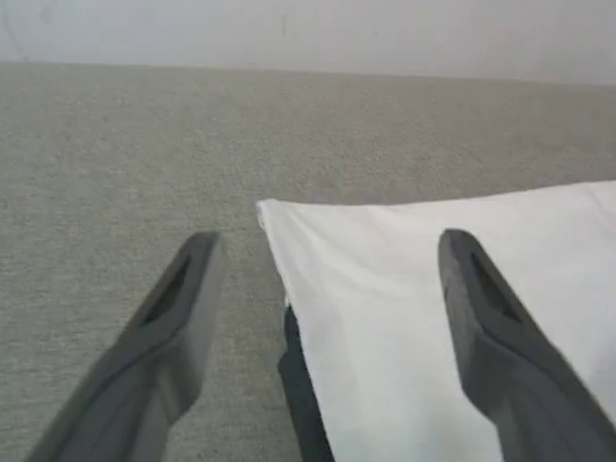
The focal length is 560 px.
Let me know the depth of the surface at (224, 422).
21 cm.
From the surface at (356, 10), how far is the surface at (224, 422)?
49 cm.
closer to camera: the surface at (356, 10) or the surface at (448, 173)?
The surface at (448, 173).
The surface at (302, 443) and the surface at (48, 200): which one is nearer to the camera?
The surface at (302, 443).
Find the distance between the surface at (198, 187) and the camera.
31 cm.
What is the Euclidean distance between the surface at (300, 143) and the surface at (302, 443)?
19 cm.
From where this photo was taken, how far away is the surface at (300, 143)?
35 cm.
